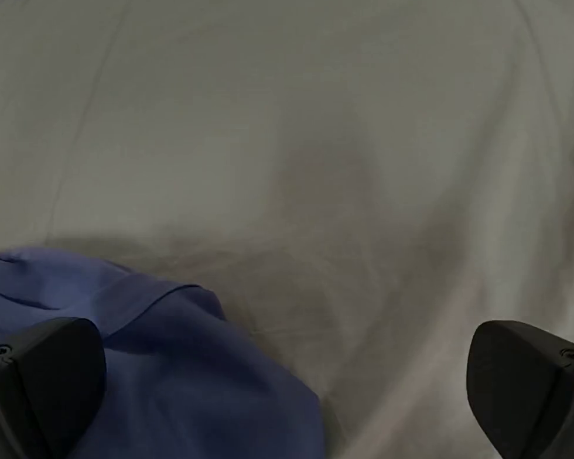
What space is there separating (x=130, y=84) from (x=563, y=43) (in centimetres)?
38.5

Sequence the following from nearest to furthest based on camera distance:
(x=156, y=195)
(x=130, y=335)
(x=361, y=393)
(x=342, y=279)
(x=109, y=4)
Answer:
(x=130, y=335), (x=361, y=393), (x=342, y=279), (x=156, y=195), (x=109, y=4)

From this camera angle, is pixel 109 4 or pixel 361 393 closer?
pixel 361 393

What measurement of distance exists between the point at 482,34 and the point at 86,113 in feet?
1.075

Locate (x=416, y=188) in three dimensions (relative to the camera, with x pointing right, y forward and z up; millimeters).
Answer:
(67, 164, 20)

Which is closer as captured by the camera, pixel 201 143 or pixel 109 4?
pixel 201 143

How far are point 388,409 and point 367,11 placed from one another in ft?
0.936

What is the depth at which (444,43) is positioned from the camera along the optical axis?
21.1cm

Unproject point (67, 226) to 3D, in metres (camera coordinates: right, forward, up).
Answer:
(-0.129, 0.170, -0.003)

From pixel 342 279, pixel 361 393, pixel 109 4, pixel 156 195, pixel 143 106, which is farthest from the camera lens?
pixel 109 4

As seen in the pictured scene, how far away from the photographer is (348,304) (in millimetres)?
145

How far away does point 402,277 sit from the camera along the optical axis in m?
0.147

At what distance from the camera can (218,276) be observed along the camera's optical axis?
154mm

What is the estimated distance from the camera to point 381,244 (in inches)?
6.07

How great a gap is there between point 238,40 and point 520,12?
0.933 ft

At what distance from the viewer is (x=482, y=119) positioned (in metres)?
0.178

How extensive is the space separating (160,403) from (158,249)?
9.0 centimetres

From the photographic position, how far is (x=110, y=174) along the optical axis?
7.18 inches

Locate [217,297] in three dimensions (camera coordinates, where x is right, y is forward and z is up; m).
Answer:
(-0.030, 0.144, -0.031)

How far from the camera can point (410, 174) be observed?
0.550 feet

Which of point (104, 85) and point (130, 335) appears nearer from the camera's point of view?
point (130, 335)

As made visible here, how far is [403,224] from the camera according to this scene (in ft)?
0.516

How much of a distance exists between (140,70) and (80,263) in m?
0.188
